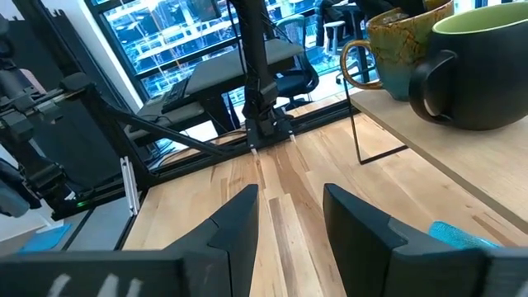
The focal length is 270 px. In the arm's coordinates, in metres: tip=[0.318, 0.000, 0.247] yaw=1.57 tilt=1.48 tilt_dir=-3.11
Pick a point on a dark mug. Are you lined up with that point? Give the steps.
Dark mug: pixel (478, 70)
Going straight down, the gripper lands: below the image
Error right in the image: about 0.176 m
Error up in the image: about 0.155 m
Image right, in the arm's axes = (cos(yaw), sin(yaw)) = (cos(1.57), sin(1.57)) = (0.001, 1.000)
Image up, in the arm's axes = (-sin(yaw), cos(yaw)) = (-1.000, 0.001)
Move = error right * image right + error up * image up = 0.176 * (0.001, 1.000) + 0.155 * (-1.000, 0.001) = (-0.155, 0.176) m
Goal = tip + move = (0.318, 0.000) + (-0.155, 0.176) = (0.163, 0.176) m
Length of the move = sqrt((-0.155)^2 + 0.176^2) = 0.235 m
Lined up (within 0.02 m)? 0.235 >= 0.02, so no
